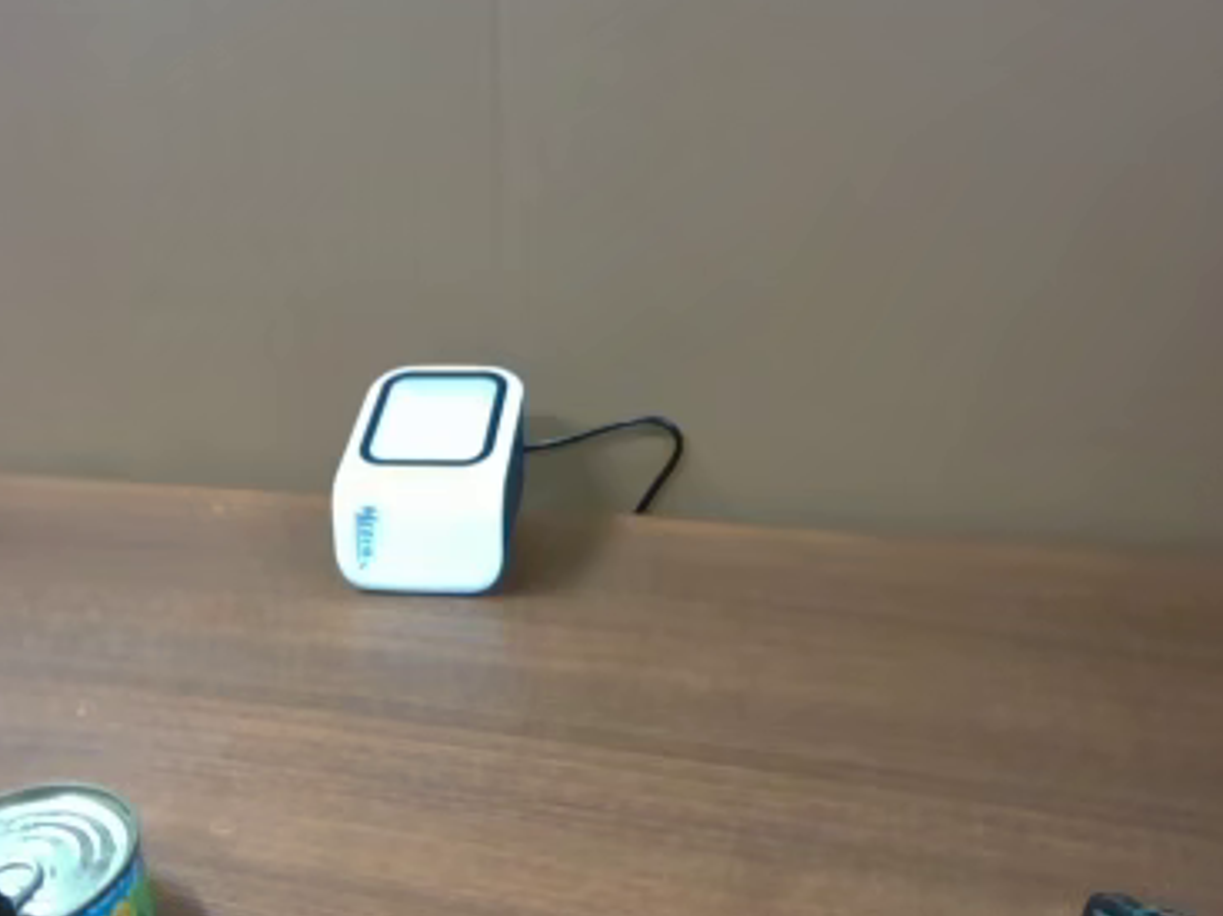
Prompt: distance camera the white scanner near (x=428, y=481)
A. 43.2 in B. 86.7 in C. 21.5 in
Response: C

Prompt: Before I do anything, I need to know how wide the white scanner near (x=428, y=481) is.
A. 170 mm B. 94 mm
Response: B

